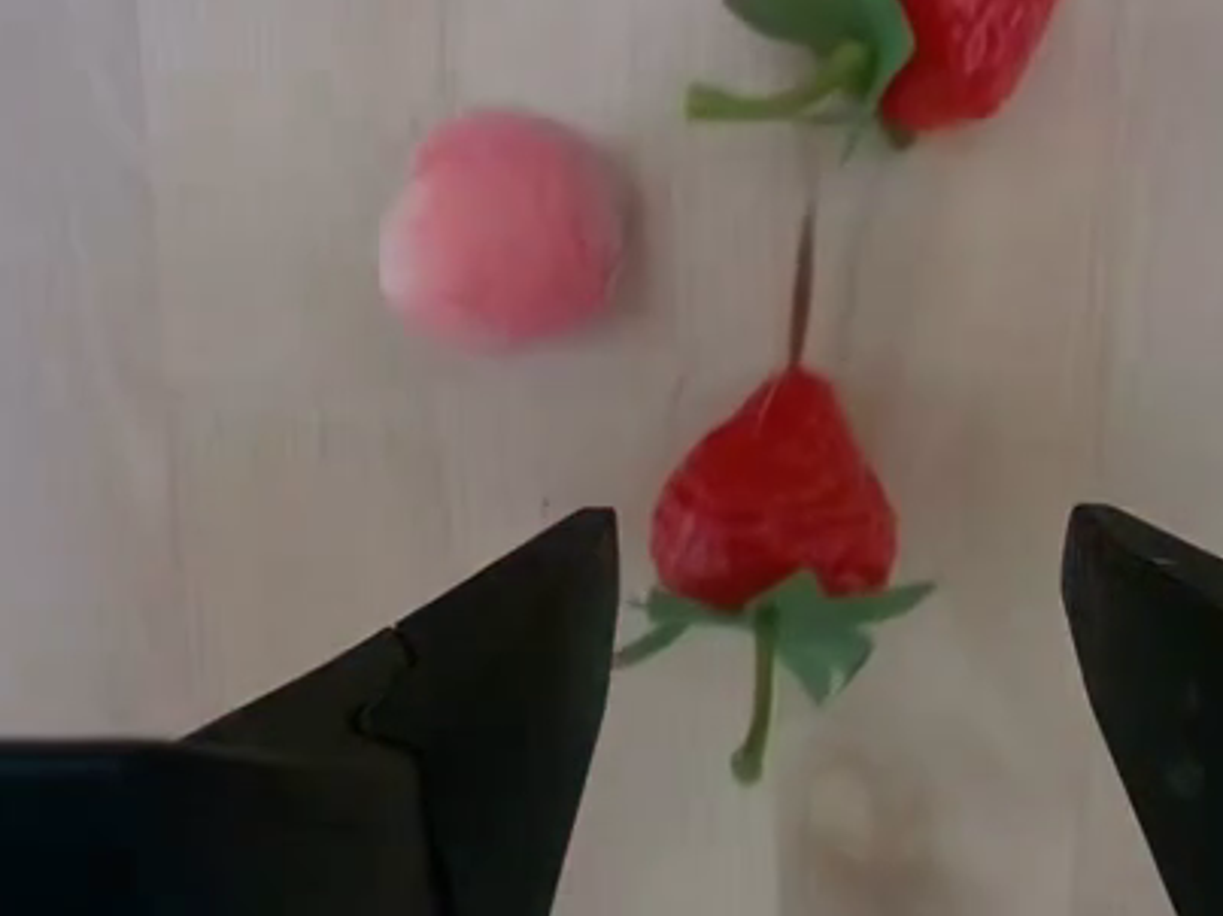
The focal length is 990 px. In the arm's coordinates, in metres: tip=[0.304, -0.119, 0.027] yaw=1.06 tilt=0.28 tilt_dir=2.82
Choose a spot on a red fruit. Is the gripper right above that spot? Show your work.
Red fruit: pixel (775, 508)
Going straight down, the gripper lands at: (818, 550)
Error right in the image: about -0.005 m
Error up in the image: about 0.005 m
Image right, in the arm's axes = (cos(yaw), sin(yaw)) = (cos(1.06), sin(1.06)) = (0.489, 0.872)
Image up, in the arm's axes = (-sin(yaw), cos(yaw)) = (-0.872, 0.489)
Move = error right * image right + error up * image up = -0.005 * (0.489, 0.872) + 0.005 * (-0.872, 0.489) = (-0.007, -0.002) m
Target = tip + move = (0.304, -0.119) + (-0.007, -0.002) = (0.297, -0.121) m
Length of the move = sqrt((-0.007)^2 + (-0.002)^2) = 0.007 m
Lined up (within 0.02 m)? 0.007 < 0.02, so yes
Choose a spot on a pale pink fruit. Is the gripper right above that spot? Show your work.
Pale pink fruit: pixel (499, 222)
Going straight down, the gripper lands at: (818, 550)
Error right in the image: about -0.037 m
Error up in the image: about 0.038 m
Image right, in the arm's axes = (cos(yaw), sin(yaw)) = (cos(1.06), sin(1.06)) = (0.489, 0.872)
Image up, in the arm's axes = (-sin(yaw), cos(yaw)) = (-0.872, 0.489)
Move = error right * image right + error up * image up = -0.037 * (0.489, 0.872) + 0.038 * (-0.872, 0.489) = (-0.051, -0.014) m
Target = tip + move = (0.304, -0.119) + (-0.051, -0.014) = (0.253, -0.133) m
Length of the move = sqrt((-0.051)^2 + (-0.014)^2) = 0.053 m
Lined up (within 0.02 m)? 0.053 >= 0.02, so no
